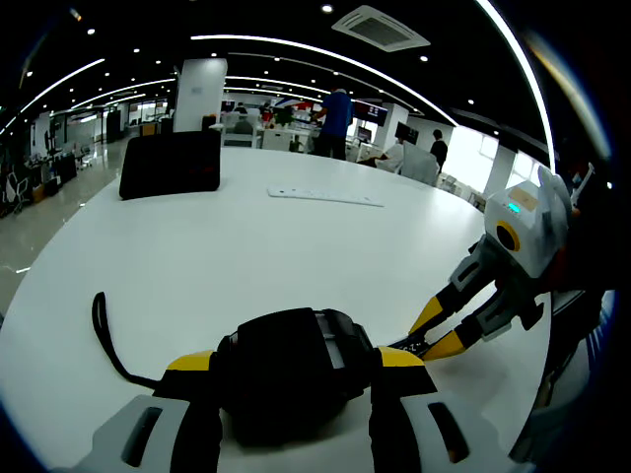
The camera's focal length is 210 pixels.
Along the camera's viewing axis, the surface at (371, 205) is 50cm out.
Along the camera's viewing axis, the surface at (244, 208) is 35cm out.
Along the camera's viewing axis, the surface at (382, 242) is 34cm out.
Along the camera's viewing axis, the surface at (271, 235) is 30cm out.
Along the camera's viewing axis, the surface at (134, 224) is 25cm out.
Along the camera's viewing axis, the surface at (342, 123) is 246cm out.
